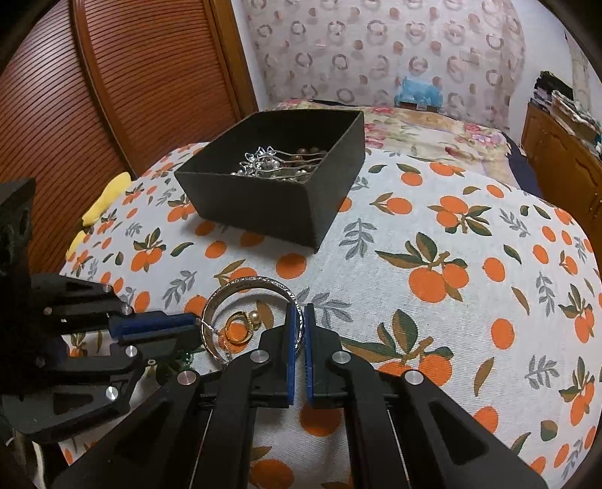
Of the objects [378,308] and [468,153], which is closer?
[378,308]

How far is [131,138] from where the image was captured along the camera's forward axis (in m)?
0.66

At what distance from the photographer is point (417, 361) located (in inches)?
4.01

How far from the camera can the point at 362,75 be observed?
1.49 metres

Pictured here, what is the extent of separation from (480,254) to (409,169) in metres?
0.11

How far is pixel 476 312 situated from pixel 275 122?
0.25 meters

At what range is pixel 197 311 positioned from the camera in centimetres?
14.6

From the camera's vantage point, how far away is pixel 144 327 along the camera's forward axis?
0.348 ft

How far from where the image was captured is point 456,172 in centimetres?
19.2

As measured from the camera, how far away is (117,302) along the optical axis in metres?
0.11

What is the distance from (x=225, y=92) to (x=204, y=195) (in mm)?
1219

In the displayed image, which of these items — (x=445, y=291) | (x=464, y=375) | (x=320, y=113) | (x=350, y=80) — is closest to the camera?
(x=464, y=375)

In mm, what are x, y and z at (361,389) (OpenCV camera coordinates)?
(19, 45, 61)

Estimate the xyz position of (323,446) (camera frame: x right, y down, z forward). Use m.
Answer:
(0.011, 0.100, 0.082)

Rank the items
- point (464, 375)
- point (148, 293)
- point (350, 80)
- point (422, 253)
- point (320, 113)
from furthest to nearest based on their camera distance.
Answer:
1. point (350, 80)
2. point (320, 113)
3. point (148, 293)
4. point (422, 253)
5. point (464, 375)

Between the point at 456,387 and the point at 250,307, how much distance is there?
0.437 ft

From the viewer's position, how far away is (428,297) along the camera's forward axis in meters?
0.12

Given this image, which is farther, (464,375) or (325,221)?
(325,221)

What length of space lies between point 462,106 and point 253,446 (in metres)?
2.13

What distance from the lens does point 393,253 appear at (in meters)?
0.15

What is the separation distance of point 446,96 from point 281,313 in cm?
203.7

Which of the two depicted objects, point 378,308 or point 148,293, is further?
point 148,293

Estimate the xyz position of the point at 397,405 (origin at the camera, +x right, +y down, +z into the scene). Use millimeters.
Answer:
(33, 55, 61)
